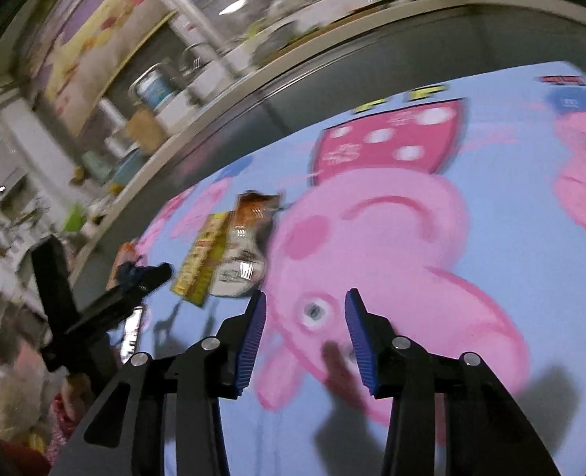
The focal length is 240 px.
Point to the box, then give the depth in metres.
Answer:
(201, 257), 0.270 metres

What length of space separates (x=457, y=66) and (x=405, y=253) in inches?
30.13

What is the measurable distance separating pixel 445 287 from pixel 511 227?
0.06 meters

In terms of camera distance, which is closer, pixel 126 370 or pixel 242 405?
pixel 126 370

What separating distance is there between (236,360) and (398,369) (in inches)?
2.00

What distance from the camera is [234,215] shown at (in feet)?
0.92

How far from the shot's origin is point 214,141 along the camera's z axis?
67.6 cm

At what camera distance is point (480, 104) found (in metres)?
0.18

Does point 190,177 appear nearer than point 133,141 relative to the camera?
Yes

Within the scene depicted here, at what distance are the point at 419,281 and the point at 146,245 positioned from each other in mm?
649

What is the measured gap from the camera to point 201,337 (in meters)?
0.23

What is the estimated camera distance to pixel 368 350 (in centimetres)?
7.2

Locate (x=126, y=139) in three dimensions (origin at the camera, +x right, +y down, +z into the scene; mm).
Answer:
(-1043, -609, 1166)

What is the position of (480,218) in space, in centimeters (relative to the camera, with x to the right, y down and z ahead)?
(12.6, -1.3, 12.9)

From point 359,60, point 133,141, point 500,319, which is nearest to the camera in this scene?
point 500,319

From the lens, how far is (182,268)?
28.9 cm

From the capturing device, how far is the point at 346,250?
186mm

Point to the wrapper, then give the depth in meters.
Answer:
[245,249], 0.244 meters

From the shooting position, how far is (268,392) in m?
0.15
